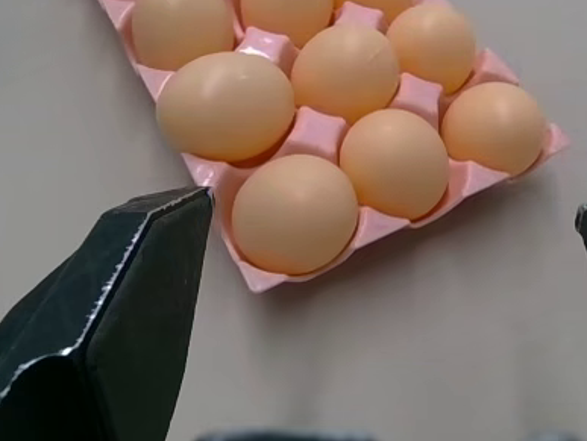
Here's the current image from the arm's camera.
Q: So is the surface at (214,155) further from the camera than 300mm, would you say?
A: no
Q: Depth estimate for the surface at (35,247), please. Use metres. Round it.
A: 0.23m
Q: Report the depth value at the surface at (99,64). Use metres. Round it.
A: 0.28m
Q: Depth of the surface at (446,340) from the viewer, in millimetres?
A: 204mm
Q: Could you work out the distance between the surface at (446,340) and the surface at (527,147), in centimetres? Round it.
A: 8cm
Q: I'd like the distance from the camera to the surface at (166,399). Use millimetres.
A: 81mm
